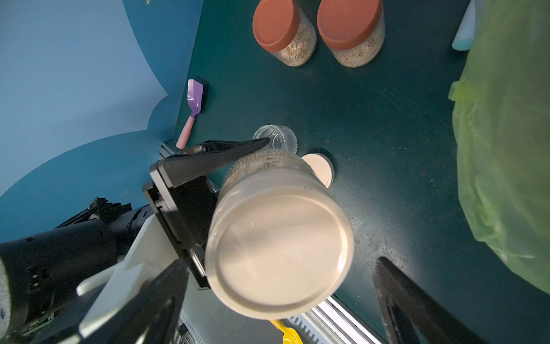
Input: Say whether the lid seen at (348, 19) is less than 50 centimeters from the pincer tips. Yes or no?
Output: Yes
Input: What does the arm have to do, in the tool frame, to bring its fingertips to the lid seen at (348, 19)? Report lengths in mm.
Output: Right by 93 millimeters, up by 130 millimeters, forward by 242 millimeters
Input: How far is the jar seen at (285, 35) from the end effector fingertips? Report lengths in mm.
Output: About 317 millimeters
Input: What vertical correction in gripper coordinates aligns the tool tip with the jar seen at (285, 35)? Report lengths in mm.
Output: Up by 118 millimeters
